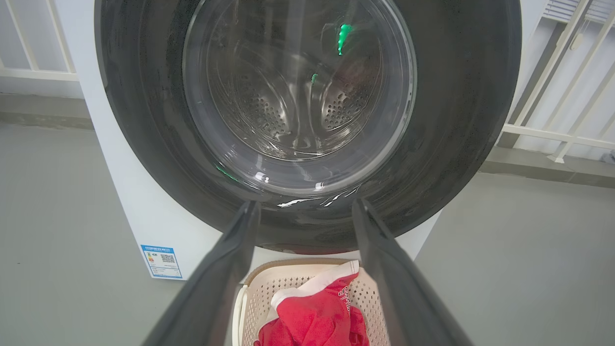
From where this photo was taken, how far away is the perforated steel drum at column 295, row 109? Tell me briefly.

Its depth is about 15.4in.

Need the closer of the surface at column 436, row 279 and the surface at column 287, row 314 to the camera. Tell me briefly.

That would be the surface at column 287, row 314.

how much further back is the surface at column 251, row 37 compared to the surface at column 463, row 64
Tell me briefly.

Approximately 2.6in.

How much distance separates the camera from the surface at column 289, row 322? Tell me briefly.

It's 15.5in away.

